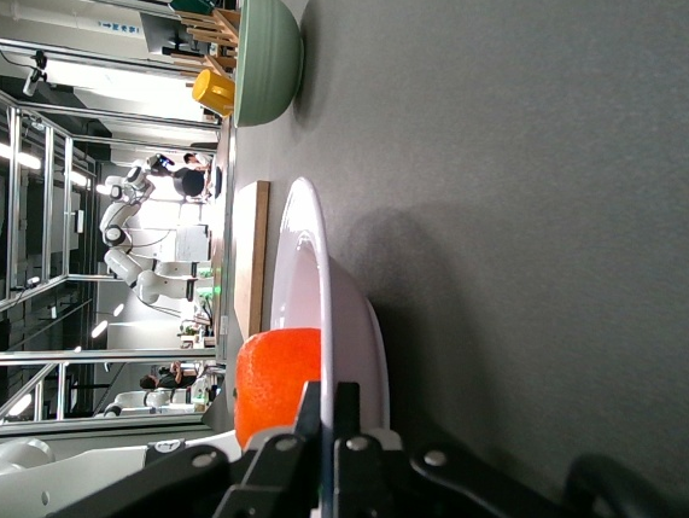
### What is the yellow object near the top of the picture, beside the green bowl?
It is a yellow mug.

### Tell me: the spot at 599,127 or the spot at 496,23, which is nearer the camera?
That's the spot at 599,127.

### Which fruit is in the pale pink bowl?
An orange

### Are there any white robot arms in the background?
Yes, white robot arms can be seen in the background.

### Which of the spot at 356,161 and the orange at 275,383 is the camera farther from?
It's the spot at 356,161.

